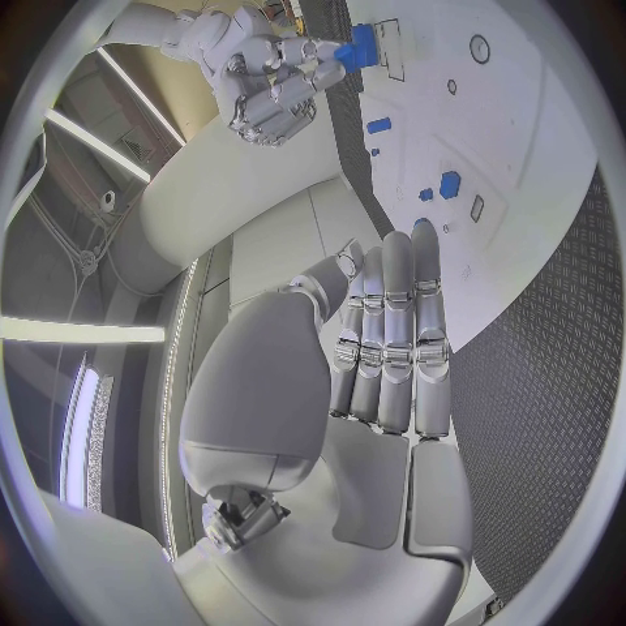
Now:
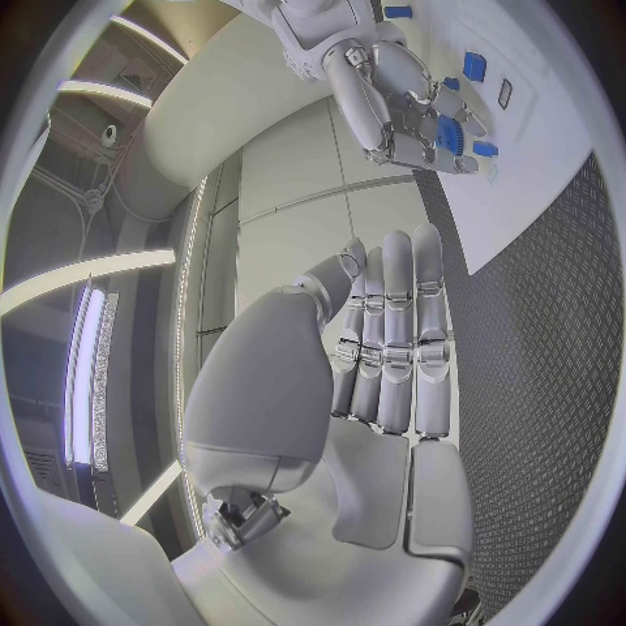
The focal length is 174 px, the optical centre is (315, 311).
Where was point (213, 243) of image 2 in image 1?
[202, 323]
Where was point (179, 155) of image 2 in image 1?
[173, 234]
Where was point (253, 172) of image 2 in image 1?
[242, 257]
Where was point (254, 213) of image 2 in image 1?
[245, 295]
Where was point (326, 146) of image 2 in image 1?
[310, 232]
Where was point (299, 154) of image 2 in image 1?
[285, 240]
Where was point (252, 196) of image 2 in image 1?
[241, 280]
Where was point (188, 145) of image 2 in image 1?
[182, 226]
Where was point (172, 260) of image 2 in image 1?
[161, 338]
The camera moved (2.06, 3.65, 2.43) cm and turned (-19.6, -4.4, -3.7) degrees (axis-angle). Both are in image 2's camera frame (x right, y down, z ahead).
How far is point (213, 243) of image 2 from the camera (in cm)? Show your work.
Match in image 1: (202, 323)
Lens distortion: too large to triangulate
Estimated depth ≈ 139.7 cm
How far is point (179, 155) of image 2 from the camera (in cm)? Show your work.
Match in image 1: (173, 234)
Lens distortion: too large to triangulate
Estimated depth ≈ 80.3 cm
